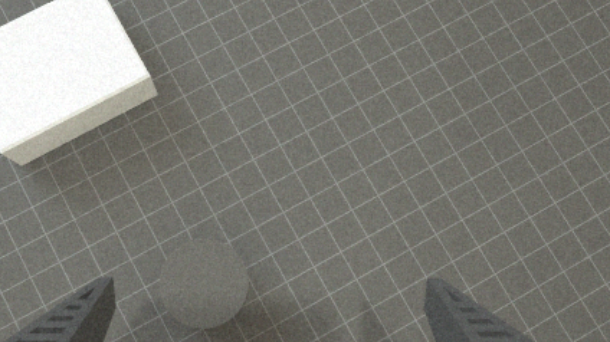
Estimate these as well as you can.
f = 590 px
What depth does the camera see the block at 53,74 at?
27.2 centimetres.
Looking from the camera, how much further away is pixel 518,52 than the cap at 203,283?
6.8 centimetres.
What depth would a depth sensor at the camera report for pixel 292,78?
31.6 centimetres.
Estimate how far from the lens pixel 261,115 is.
30.9 centimetres.
Depth-wise, which is further back, pixel 563,165 or pixel 55,301?
Pixel 563,165.
